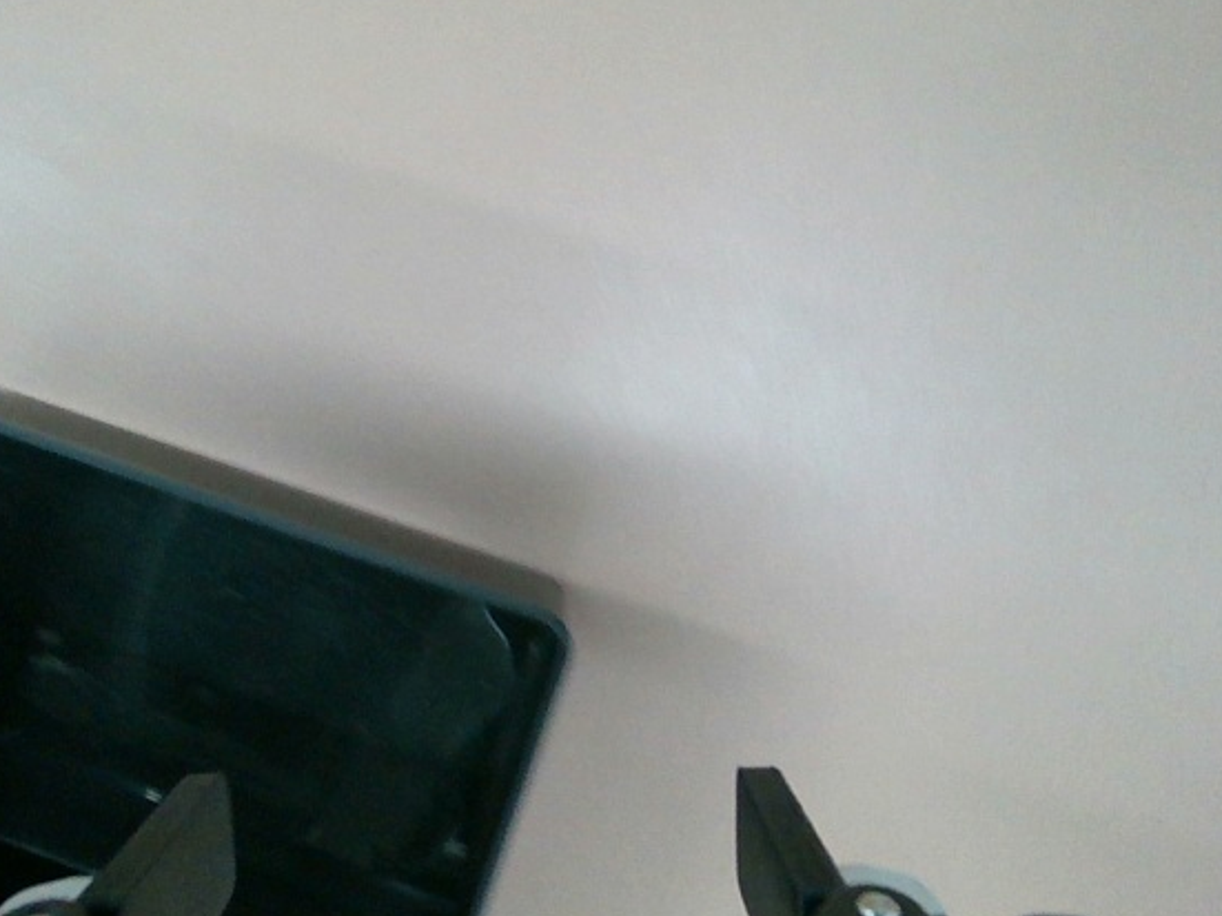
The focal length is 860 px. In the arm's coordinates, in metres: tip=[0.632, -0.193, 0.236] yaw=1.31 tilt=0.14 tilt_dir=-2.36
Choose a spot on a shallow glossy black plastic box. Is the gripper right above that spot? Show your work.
Shallow glossy black plastic box: at (72, 628)
Where the gripper would land: (577, 573)
Offset right in the image ≈ -0.259 m
Offset up in the image ≈ -0.030 m
Image right, in the arm's axes = (cos(yaw), sin(yaw)) = (cos(1.31), sin(1.31)) = (0.258, 0.966)
Image up, in the arm's axes = (-sin(yaw), cos(yaw)) = (-0.966, 0.258)
Move = offset right · image right + offset up · image up = -0.259 · (0.258, 0.966) + (-0.030) · (-0.966, 0.258) = (-0.038, -0.258) m
New position = tip + move = (0.632, -0.193) + (-0.038, -0.258) = (0.594, -0.451) m
Length of the move = √((-0.038)² + (-0.258)²) = 0.261 m
Lined up (within 0.02 m)? 0.261 ≥ 0.02, so no
